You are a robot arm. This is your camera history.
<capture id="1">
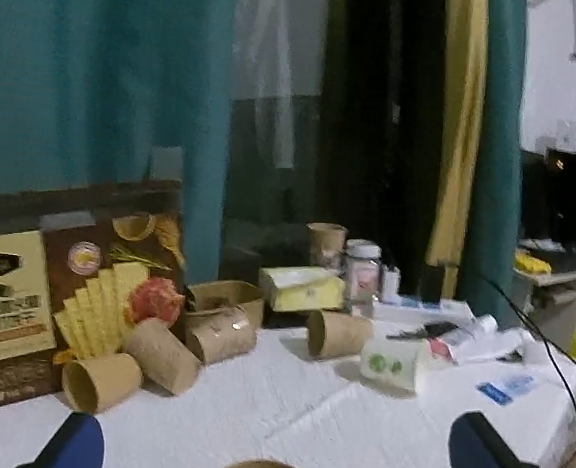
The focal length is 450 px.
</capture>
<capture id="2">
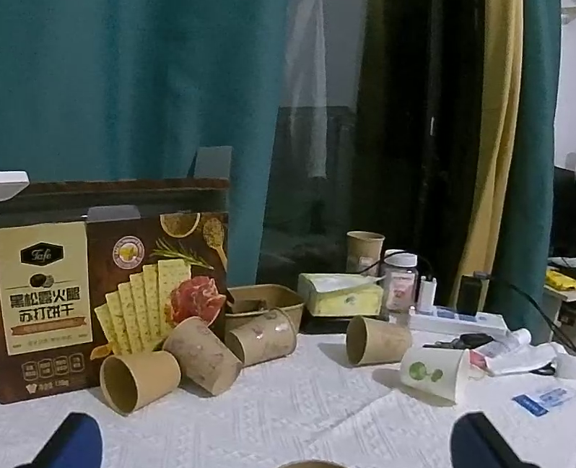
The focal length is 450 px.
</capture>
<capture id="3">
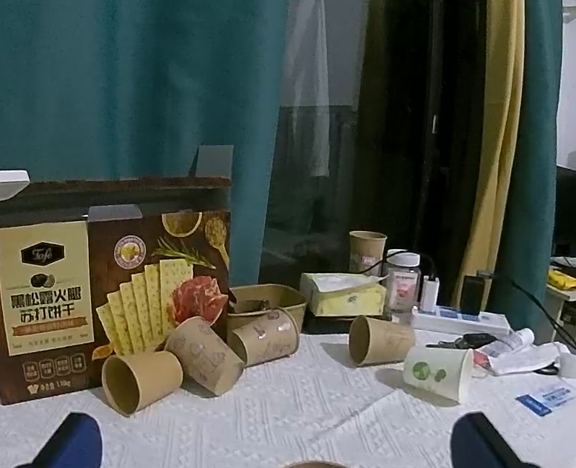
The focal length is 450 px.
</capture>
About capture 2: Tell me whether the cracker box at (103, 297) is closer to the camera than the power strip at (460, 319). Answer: Yep
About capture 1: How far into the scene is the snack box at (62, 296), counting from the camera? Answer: Approximately 48.9 cm
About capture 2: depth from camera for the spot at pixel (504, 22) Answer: Approximately 104.8 cm
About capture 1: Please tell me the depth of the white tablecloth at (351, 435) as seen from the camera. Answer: Approximately 46.4 cm
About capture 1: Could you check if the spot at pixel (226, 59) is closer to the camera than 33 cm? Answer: Nope
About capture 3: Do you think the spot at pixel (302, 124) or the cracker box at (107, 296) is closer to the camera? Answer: The cracker box at (107, 296)
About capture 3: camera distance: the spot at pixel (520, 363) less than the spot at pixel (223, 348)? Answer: Nope
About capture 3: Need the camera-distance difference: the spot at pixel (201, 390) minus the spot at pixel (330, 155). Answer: Approximately -104.4 cm
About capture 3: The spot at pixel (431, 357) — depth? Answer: Approximately 54.0 cm
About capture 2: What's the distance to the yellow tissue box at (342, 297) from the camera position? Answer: Approximately 72.0 cm
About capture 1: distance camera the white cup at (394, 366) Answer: Approximately 54.3 cm
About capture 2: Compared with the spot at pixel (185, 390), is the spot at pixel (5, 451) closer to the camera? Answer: Yep
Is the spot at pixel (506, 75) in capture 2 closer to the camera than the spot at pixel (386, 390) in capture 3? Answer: Nope
